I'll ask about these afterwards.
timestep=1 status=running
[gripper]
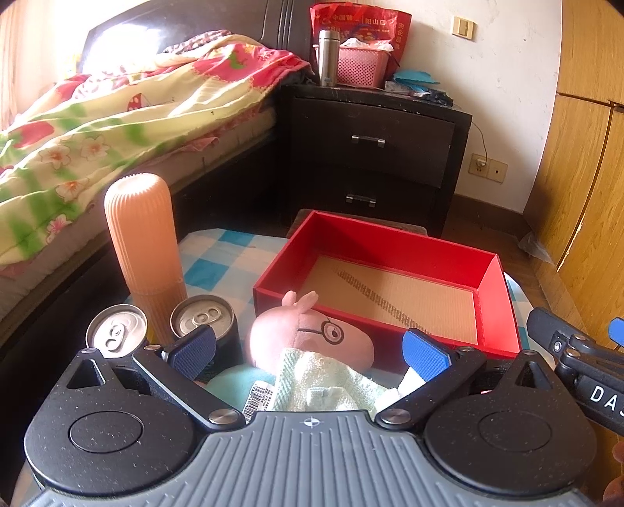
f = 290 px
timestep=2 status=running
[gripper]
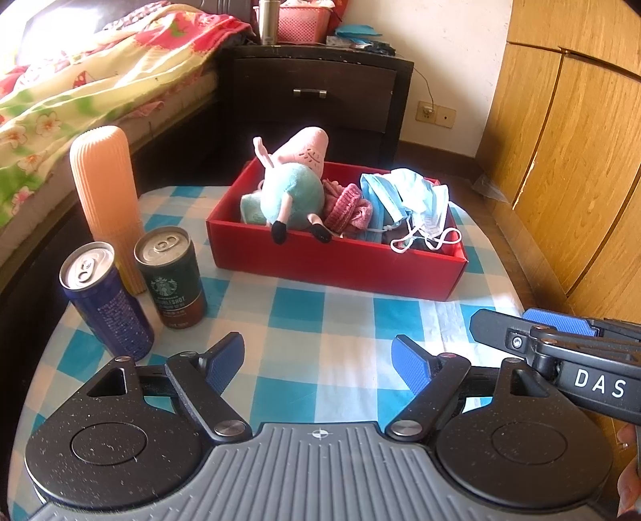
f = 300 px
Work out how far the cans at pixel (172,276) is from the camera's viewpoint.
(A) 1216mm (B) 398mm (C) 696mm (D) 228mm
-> D
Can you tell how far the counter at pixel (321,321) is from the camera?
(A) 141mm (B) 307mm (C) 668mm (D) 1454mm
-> B
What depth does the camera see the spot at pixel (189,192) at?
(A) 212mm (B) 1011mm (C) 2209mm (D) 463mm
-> D
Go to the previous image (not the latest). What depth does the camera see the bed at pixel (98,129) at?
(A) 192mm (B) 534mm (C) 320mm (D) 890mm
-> C
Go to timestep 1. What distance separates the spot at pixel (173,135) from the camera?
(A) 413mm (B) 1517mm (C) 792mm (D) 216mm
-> A
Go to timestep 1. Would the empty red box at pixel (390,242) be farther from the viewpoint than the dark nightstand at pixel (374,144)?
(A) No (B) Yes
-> A
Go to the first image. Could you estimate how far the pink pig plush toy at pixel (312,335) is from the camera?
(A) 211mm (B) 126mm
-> A
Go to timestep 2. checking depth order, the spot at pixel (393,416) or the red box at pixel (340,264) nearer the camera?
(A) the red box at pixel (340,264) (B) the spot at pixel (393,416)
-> B
